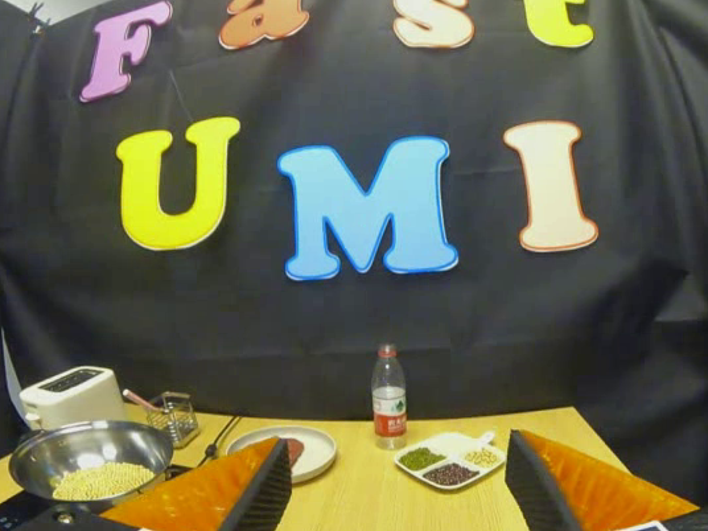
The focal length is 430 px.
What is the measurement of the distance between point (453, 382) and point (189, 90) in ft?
3.132

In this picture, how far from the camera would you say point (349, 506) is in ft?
1.769

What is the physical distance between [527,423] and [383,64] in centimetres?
90.4

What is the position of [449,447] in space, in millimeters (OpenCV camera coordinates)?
(163, 363, 670)

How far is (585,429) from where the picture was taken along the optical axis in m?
0.657

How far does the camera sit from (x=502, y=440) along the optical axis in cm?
68.3

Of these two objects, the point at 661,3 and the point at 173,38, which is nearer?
the point at 661,3

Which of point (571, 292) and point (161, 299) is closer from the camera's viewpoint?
point (571, 292)

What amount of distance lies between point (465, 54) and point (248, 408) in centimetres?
100.6

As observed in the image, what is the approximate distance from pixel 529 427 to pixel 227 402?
64.3cm

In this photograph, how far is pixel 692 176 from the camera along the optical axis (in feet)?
2.065

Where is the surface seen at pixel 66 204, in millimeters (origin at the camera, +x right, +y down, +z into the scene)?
(-745, -179, 903)

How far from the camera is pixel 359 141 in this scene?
2.746 ft

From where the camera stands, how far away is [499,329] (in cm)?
79.9

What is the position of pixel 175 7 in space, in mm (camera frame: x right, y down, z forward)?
(-514, -803, 890)

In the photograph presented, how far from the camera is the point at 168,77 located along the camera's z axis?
0.886 m

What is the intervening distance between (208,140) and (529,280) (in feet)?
2.485

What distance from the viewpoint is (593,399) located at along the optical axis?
761 millimetres

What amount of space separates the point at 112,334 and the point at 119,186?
400 mm

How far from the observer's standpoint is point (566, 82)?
30.24 inches

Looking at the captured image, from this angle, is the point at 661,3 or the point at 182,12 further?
the point at 182,12
